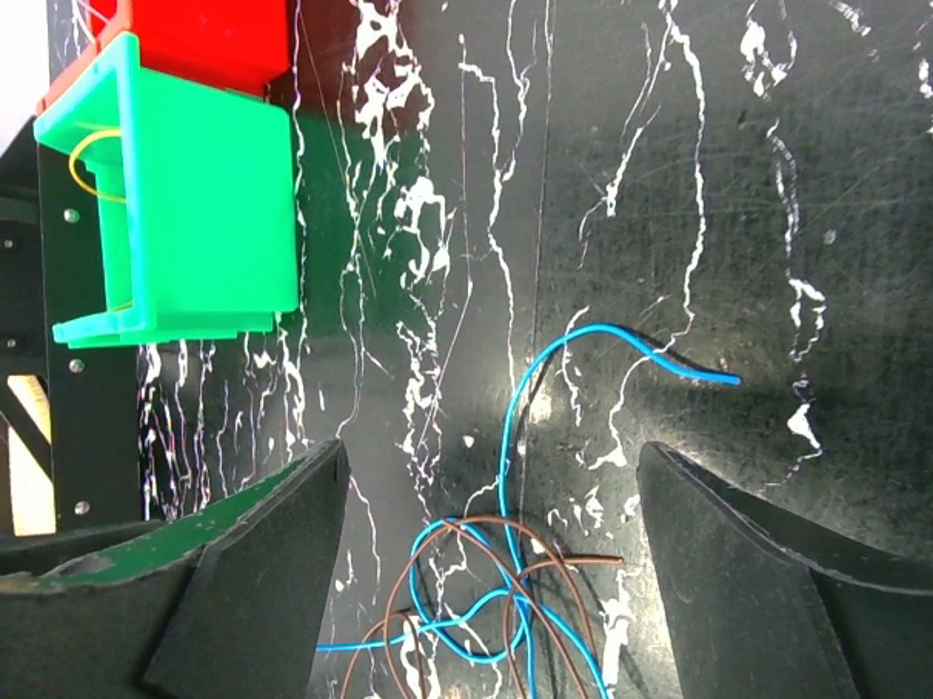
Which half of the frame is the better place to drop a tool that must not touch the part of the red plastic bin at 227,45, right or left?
right
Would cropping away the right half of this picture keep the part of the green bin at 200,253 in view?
yes
